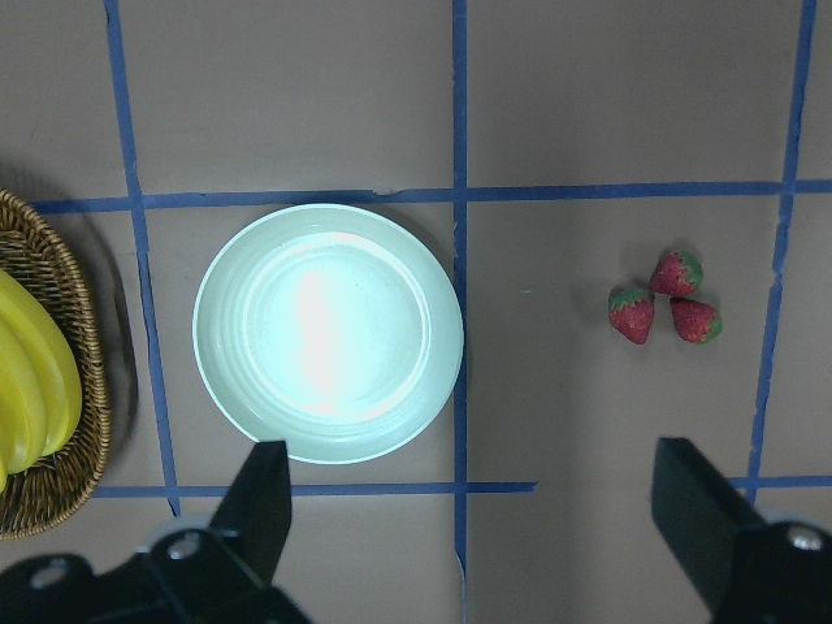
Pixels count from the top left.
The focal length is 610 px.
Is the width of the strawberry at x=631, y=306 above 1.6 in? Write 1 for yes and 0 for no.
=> 0
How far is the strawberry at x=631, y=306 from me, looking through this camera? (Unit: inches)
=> 17 in.
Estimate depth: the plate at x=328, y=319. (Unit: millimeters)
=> 462 mm.
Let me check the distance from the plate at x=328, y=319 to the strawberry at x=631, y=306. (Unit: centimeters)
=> 22 cm.
